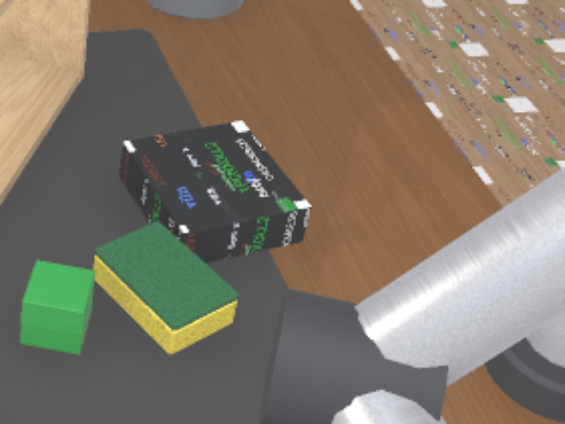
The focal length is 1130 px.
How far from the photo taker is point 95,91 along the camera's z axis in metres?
1.06

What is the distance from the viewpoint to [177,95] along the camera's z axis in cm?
107.6

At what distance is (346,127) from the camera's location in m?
1.08

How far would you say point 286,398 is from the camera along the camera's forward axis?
1.929ft

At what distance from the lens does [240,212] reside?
2.941 ft

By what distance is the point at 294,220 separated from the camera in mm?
920

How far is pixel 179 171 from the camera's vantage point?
3.025ft
